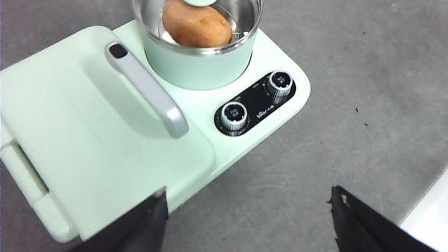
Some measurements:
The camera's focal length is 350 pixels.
[INFO] gripper lateral delta to the orange-brown potato: 6.9 centimetres to the left.
[INFO] EE vertical move in image to aim at the orange-brown potato: Up.
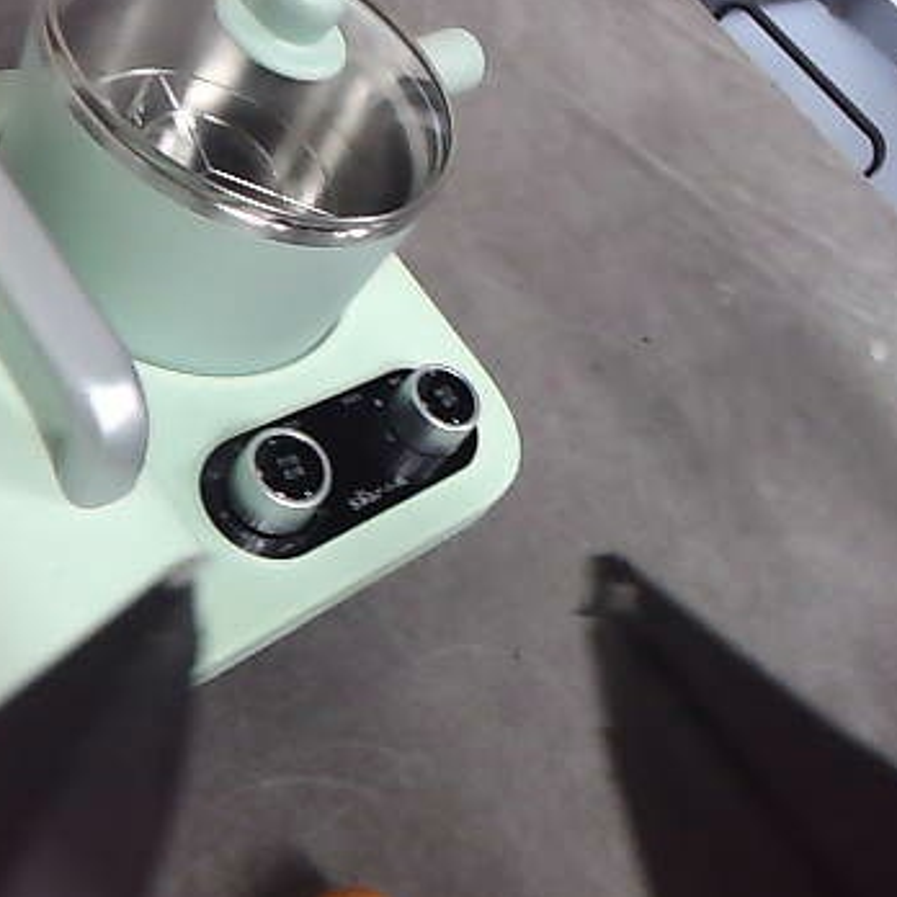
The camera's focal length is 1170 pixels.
[INFO] gripper lateral delta to the lid @ x=220, y=55: 6.4 centimetres to the left.
[INFO] EE vertical move in image to aim at the lid @ x=220, y=55: Up.
